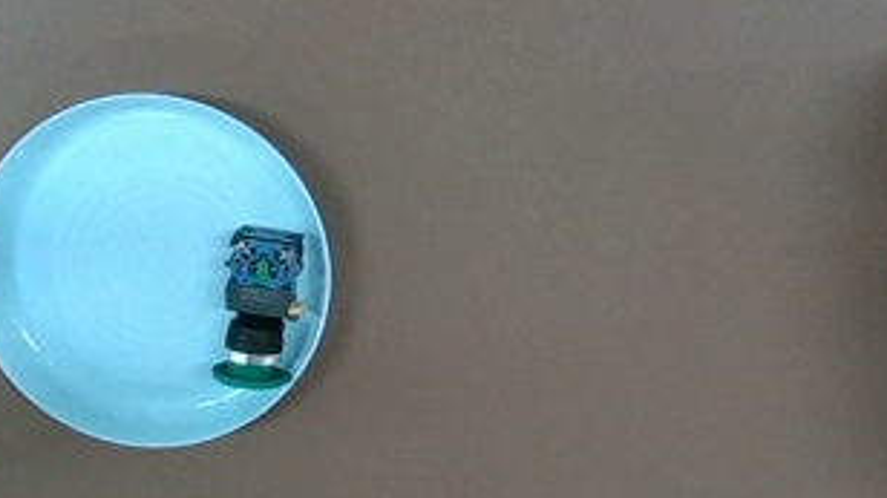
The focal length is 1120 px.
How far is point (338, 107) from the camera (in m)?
0.575
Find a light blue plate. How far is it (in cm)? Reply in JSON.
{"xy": [107, 217], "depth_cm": 57.9}
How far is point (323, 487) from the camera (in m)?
0.604
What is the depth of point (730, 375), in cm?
59.7
